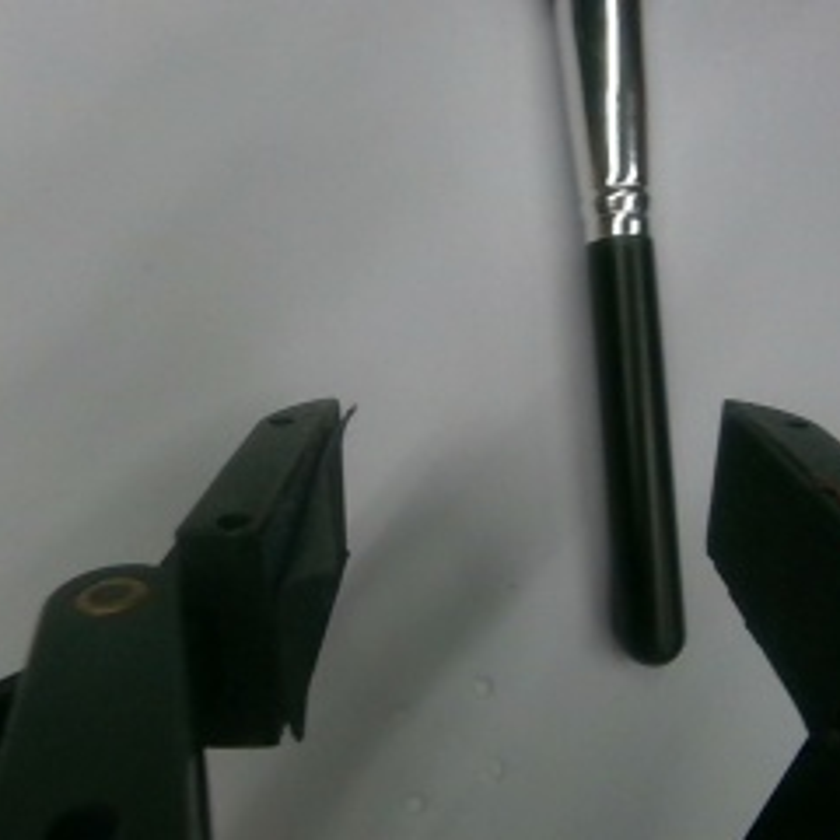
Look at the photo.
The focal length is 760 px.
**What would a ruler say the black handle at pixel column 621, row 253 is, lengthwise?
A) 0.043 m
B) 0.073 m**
B

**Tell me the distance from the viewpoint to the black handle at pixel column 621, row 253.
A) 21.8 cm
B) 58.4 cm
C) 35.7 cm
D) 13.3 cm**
D

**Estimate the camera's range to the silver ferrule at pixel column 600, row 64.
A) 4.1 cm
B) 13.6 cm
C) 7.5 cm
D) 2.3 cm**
B

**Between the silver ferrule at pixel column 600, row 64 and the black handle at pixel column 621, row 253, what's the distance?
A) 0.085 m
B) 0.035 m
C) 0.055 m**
B

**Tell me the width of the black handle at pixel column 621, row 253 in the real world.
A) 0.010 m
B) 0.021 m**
A

